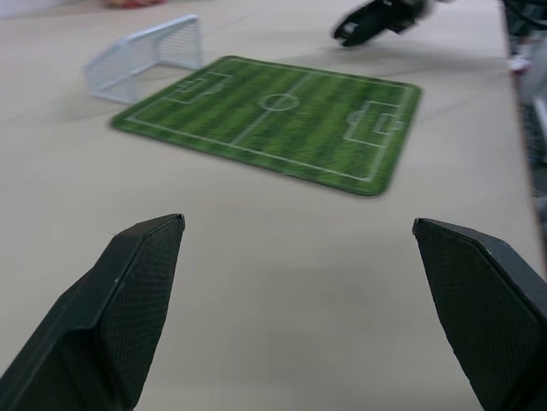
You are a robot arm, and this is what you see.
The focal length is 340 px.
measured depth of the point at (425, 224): 94 mm
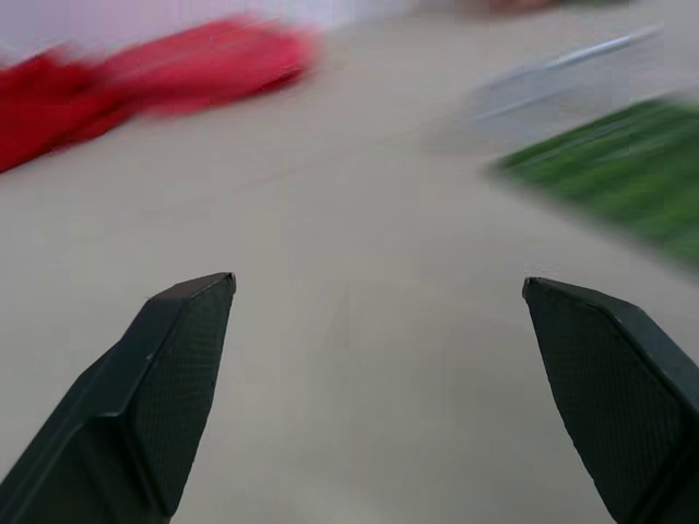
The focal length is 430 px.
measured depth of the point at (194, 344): 76 mm
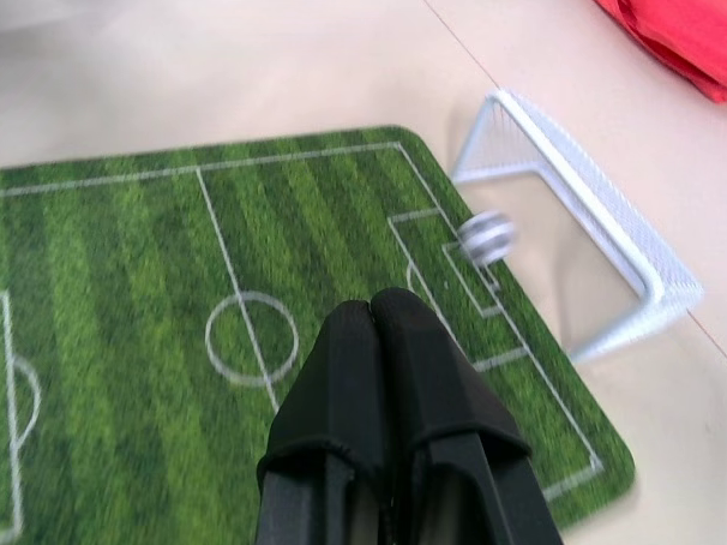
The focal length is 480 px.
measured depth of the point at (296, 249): 184 mm
